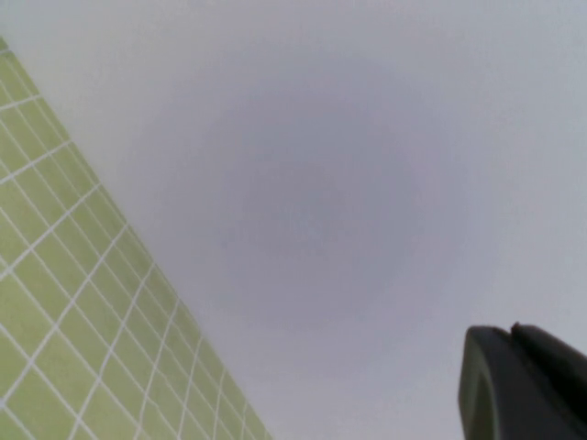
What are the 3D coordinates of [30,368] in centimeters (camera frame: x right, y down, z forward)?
(-15.5, 8.4, 33.1)

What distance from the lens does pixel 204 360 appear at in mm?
585

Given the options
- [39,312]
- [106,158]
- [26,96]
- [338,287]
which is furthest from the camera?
[338,287]

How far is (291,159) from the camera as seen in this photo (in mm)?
554

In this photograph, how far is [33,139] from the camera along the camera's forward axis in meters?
0.465

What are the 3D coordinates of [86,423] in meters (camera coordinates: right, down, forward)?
(-0.131, 0.126, 0.355)

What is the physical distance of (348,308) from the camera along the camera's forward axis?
0.610 meters

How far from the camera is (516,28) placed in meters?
0.511

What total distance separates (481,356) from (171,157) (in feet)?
1.571

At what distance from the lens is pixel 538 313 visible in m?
0.617

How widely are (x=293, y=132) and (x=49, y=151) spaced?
0.720 feet

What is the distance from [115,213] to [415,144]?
302mm

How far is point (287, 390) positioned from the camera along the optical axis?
0.641m

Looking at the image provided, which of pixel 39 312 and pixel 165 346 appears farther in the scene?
pixel 165 346

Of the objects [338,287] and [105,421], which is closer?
[105,421]

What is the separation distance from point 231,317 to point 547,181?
0.356m

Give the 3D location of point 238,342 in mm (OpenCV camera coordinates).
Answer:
(-63, 130, 619)

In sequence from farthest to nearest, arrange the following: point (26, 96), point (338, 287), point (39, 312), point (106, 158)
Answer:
point (338, 287) > point (106, 158) > point (26, 96) > point (39, 312)

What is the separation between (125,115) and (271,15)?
16.6 cm

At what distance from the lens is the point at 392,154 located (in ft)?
1.821

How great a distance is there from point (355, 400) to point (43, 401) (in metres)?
0.399

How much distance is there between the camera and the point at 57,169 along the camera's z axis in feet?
1.571

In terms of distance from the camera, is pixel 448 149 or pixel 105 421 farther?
pixel 448 149
